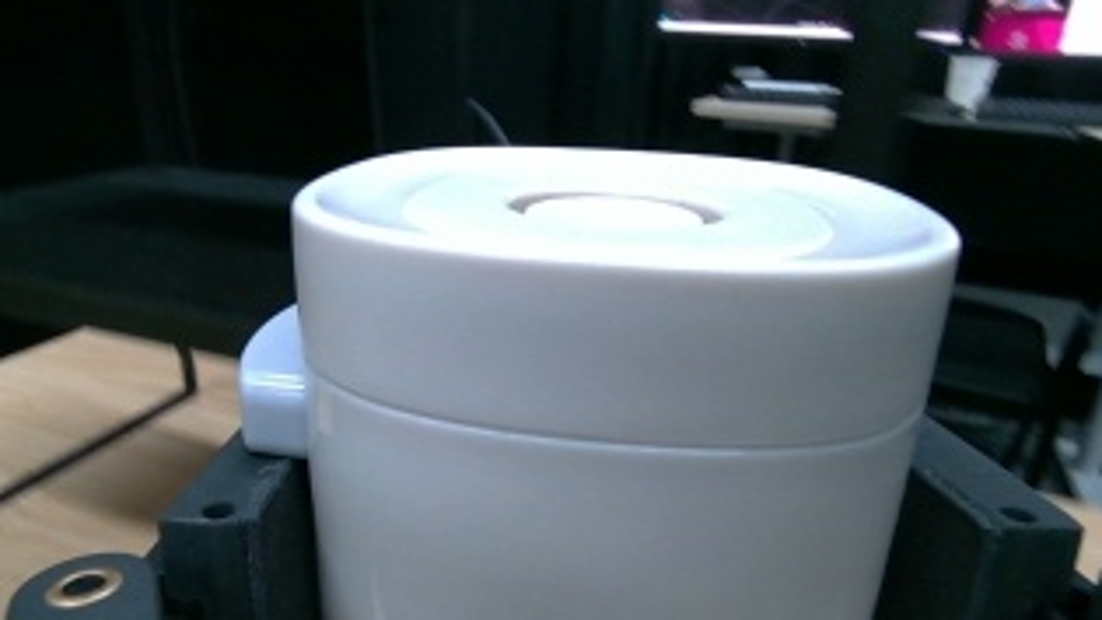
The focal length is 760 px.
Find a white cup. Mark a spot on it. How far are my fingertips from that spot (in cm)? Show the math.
Where the fingertips would meet: at (573, 418), depth ≈ 11.2 cm
White cup: at (613, 464), depth ≈ 5.9 cm
Forward = object depth − fingertip depth = 5.9 − 11.2 = -5.3 cm
Right of the fingertips ≈ -0.1 cm
Down from the fingertips ≈ 0.0 cm
Straight-line distance = √(forward² + right² + down²) = √((-5.3)² + (-0.1)² + 0.0²) = 5.3 cm
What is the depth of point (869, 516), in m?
0.07
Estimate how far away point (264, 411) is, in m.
0.08
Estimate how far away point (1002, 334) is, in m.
1.25
